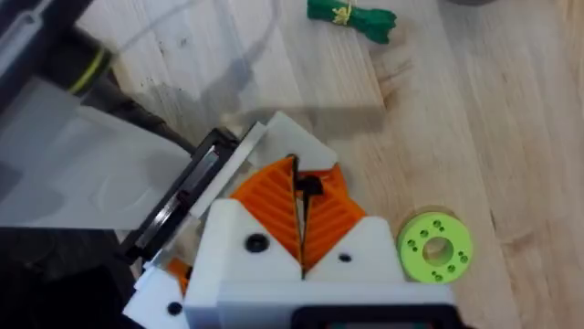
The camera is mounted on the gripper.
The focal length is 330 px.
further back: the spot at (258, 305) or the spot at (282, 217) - the spot at (282, 217)
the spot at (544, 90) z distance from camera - 39.9 centimeters
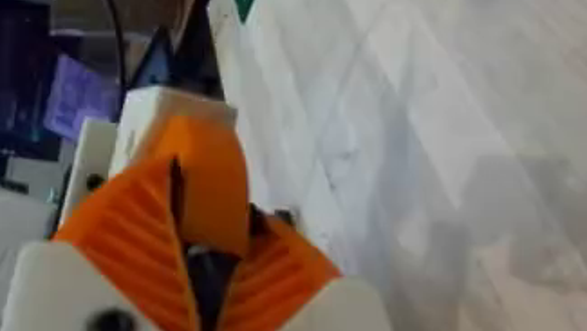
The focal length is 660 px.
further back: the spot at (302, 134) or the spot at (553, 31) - the spot at (302, 134)
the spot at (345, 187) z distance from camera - 45.9 centimeters
